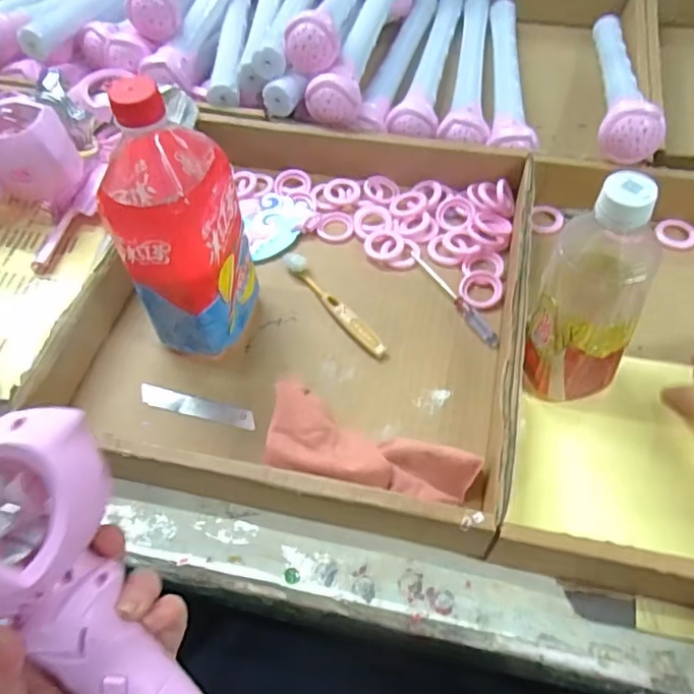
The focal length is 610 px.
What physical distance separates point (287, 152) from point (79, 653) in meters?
0.500

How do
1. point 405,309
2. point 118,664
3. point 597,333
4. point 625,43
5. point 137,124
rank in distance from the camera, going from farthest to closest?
1. point 625,43
2. point 405,309
3. point 597,333
4. point 137,124
5. point 118,664

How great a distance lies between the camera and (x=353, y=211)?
2.008 ft

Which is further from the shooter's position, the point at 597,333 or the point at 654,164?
the point at 654,164

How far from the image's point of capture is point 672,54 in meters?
0.755

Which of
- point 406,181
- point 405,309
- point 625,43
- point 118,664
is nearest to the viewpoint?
point 118,664

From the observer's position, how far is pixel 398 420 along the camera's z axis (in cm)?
47.6

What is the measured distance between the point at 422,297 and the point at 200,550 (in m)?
0.278

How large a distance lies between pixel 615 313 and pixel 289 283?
10.94 inches

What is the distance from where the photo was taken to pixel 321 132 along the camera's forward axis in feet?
2.013

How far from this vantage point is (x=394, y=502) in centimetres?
38.6

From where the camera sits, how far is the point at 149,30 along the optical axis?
0.645 m

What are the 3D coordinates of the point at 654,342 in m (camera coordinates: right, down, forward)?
(0.269, -0.004, 0.535)

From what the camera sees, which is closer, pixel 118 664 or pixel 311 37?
pixel 118 664

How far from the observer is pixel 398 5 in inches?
30.85

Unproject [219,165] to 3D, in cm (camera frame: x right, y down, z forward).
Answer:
(-8.6, -12.3, 41.3)

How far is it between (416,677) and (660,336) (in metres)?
0.354

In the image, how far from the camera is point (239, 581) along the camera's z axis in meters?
0.415

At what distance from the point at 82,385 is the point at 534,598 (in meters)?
0.376

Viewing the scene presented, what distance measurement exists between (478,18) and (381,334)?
1.628 feet

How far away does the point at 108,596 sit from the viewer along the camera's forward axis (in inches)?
10.52

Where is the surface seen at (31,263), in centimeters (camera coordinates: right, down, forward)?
(-27.9, -7.4, 54.0)
